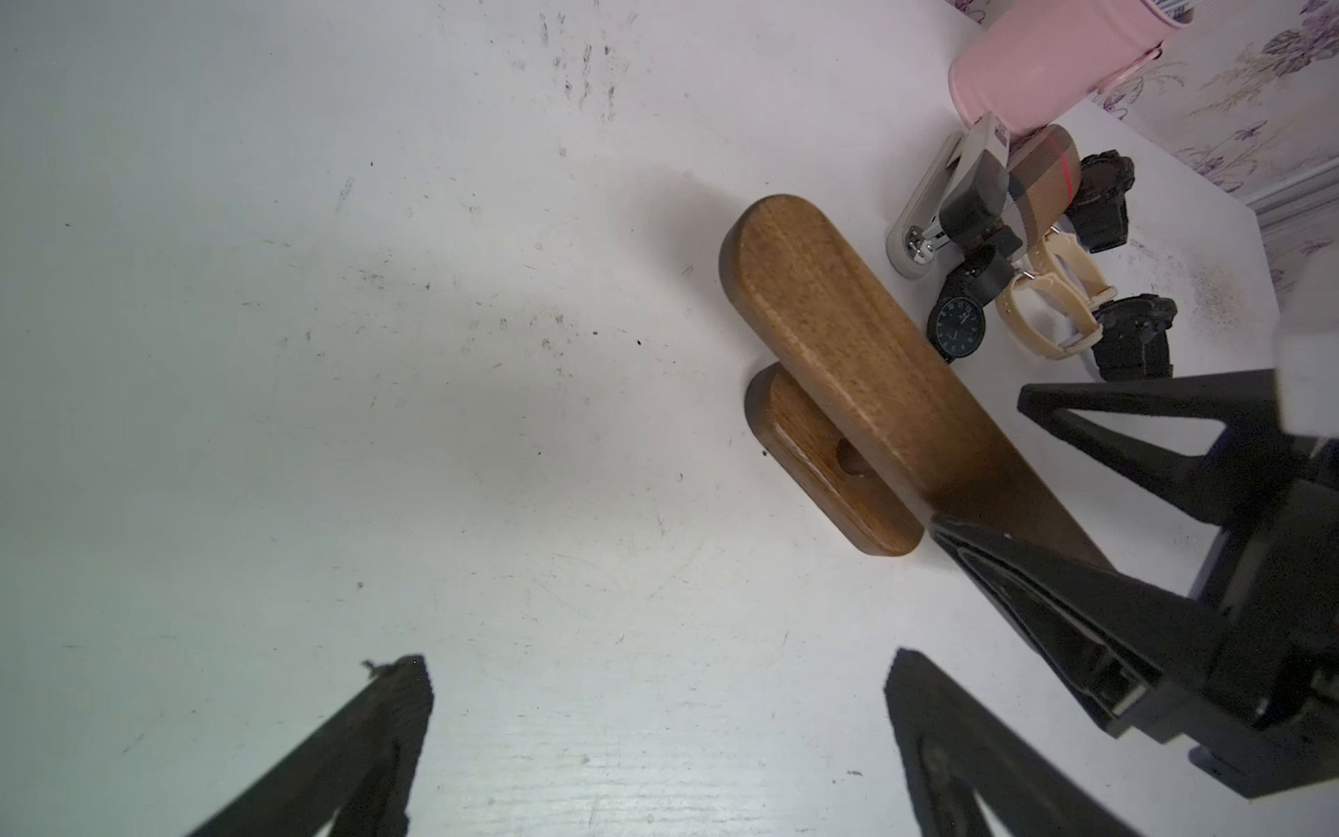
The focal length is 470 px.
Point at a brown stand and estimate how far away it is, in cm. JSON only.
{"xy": [867, 388], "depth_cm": 19.2}
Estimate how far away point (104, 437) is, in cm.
17.0
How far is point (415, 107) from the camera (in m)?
0.24
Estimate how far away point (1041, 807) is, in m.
0.06
